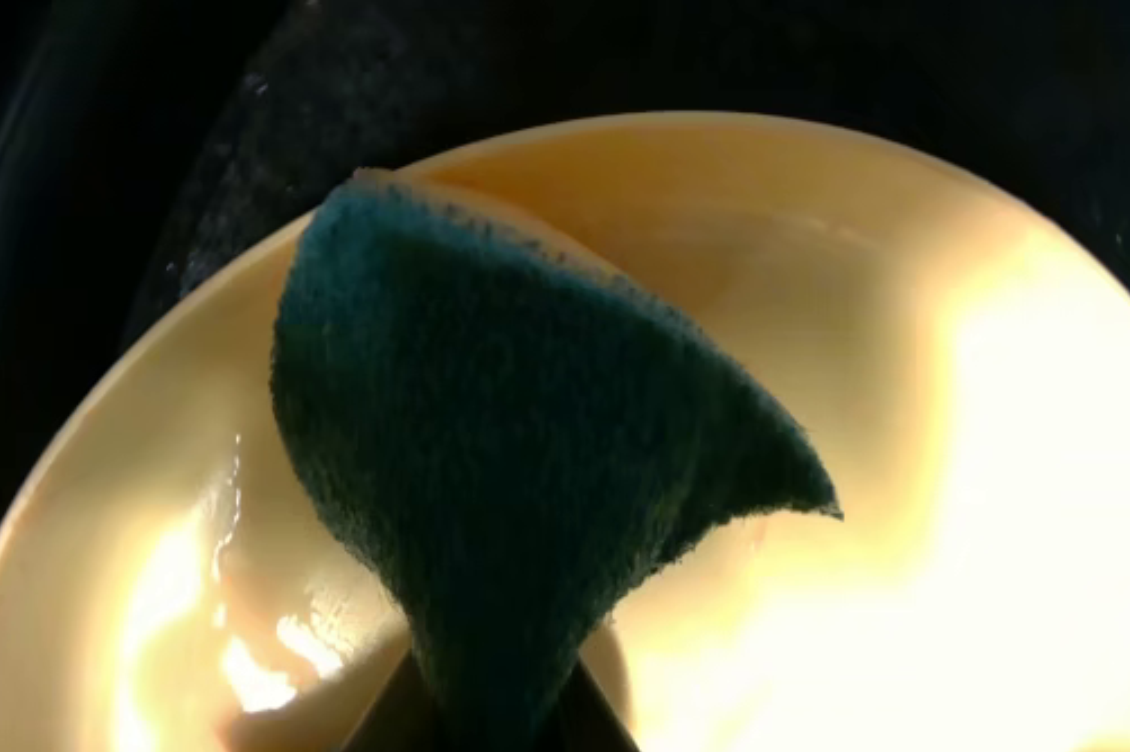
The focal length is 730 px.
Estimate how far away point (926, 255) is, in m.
0.10
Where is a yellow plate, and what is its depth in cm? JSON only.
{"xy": [926, 654], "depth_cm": 12.3}
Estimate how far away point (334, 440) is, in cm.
7.6
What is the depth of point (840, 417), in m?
0.11
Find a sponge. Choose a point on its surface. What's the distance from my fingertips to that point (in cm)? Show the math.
Where the fingertips would meet: pixel (483, 666), depth ≈ 9.5 cm
Sponge: pixel (525, 428), depth ≈ 7.2 cm
Ahead = object depth − fingertip depth = 7.2 − 9.5 = -2.3 cm
Right of the fingertips ≈ 0.4 cm
Down from the fingertips ≈ -3.2 cm
Total distance = √(ahead² + right² + down²) = √((-2.3)² + 0.4² + (-3.2)²) = 4.0 cm
